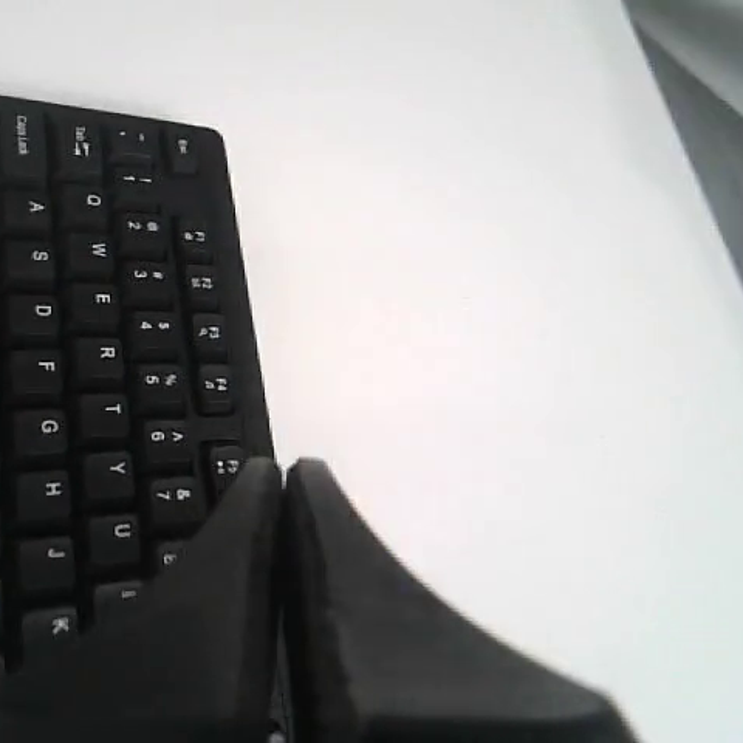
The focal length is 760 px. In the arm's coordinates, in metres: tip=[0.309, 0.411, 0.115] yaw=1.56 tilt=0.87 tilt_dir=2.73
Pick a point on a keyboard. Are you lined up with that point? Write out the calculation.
Keyboard: at (11, 310)
Going straight down, the gripper lands at: (104, 608)
Error right in the picture ≈ -0.036 m
Error up in the picture ≈ 0.083 m
Picture right, in the arm's axes = (cos(yaw), sin(yaw)) = (cos(1.56), sin(1.56)) = (0.011, 1.000)
Picture up, in the arm's axes = (-sin(yaw), cos(yaw)) = (-1.000, 0.011)
Move = error right · picture right + error up · picture up = -0.036 · (0.011, 1.000) + 0.083 · (-1.000, 0.011) = (-0.083, -0.035) m
Target = tip + move = (0.309, 0.411) + (-0.083, -0.035) = (0.226, 0.376) m
Distance to move = √((-0.083)² + (-0.035)²) = 0.090 m
Lined up (within 0.02 m)? 0.090 ≥ 0.02, so no
